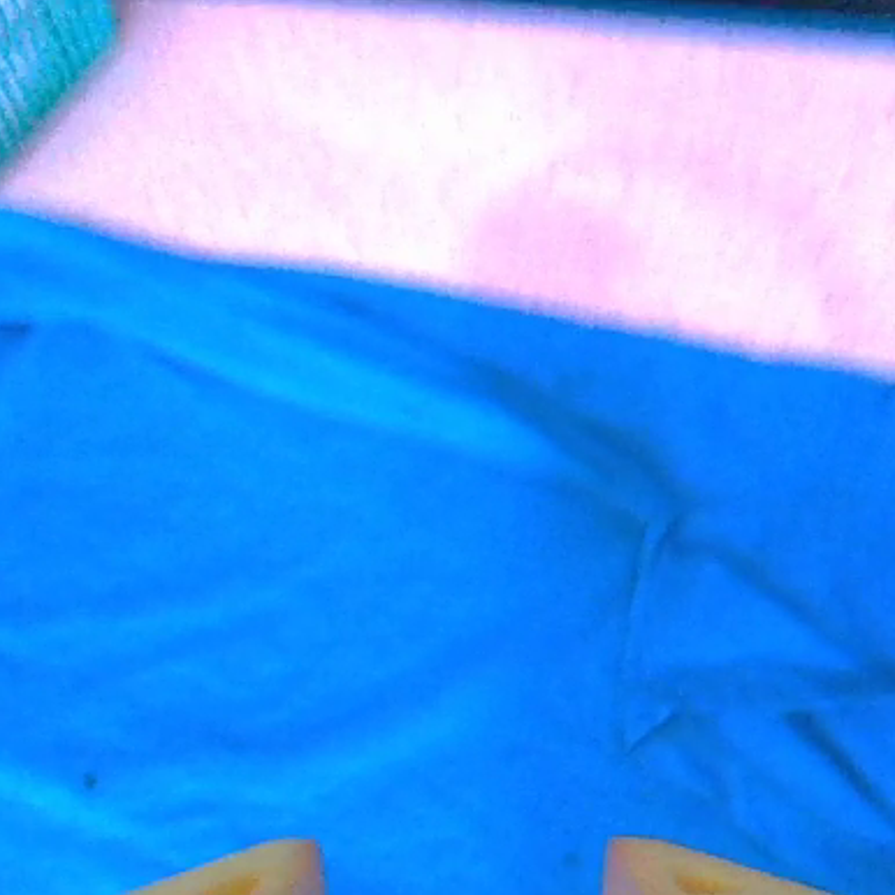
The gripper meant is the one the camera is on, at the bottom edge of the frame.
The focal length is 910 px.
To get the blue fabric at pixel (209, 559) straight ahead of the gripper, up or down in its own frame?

Down

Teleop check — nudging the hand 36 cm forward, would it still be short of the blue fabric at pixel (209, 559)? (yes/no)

No

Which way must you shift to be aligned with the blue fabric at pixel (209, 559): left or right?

Left

